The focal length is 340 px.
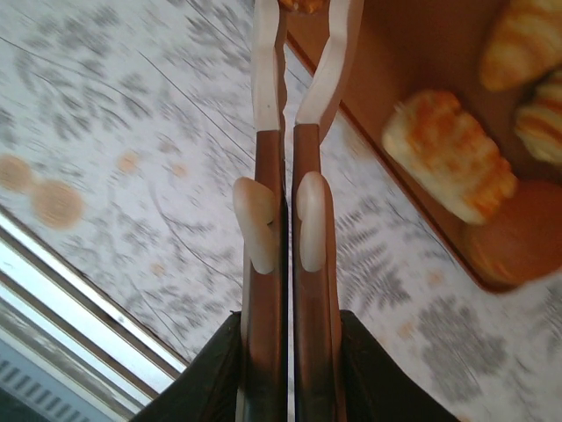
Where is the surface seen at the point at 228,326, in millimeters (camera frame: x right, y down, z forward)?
(-13, 27, 81)

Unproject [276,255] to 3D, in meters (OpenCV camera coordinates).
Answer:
(-0.002, 0.010, 0.086)

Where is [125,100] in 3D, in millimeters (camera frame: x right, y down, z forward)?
(-123, -89, 265)

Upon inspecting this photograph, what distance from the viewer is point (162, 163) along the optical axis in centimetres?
27.8

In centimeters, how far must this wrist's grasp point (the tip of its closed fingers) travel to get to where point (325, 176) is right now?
21.0

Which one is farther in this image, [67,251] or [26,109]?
[67,251]

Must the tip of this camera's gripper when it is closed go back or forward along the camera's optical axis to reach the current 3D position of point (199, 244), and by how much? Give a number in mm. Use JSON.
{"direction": "forward", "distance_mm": 201}

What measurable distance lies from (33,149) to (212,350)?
0.279 metres

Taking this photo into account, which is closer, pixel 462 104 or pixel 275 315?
pixel 275 315

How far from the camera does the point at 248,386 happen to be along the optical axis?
0.078 m

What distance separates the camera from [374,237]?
310mm

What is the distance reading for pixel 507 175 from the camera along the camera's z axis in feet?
0.857

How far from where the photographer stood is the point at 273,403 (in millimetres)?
77

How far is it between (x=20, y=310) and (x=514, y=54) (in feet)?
1.466

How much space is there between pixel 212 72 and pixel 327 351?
24.5 cm

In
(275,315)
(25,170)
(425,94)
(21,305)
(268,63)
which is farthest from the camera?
(21,305)

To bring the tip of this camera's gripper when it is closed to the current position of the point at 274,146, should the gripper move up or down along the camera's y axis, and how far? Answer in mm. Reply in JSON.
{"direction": "up", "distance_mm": 52}

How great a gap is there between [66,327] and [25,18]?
247 mm

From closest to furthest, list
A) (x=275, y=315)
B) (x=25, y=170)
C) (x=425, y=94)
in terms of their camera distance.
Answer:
1. (x=275, y=315)
2. (x=425, y=94)
3. (x=25, y=170)

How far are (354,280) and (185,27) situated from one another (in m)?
0.253

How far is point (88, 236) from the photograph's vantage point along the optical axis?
286 mm

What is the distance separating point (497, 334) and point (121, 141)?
0.400 metres

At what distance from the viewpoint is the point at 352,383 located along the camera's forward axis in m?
0.070

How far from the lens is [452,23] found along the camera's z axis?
0.271 meters

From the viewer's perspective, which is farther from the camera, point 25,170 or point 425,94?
point 25,170

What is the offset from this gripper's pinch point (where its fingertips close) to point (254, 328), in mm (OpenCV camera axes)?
(-9, -5, -15)

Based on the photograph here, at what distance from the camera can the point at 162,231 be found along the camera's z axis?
0.291m
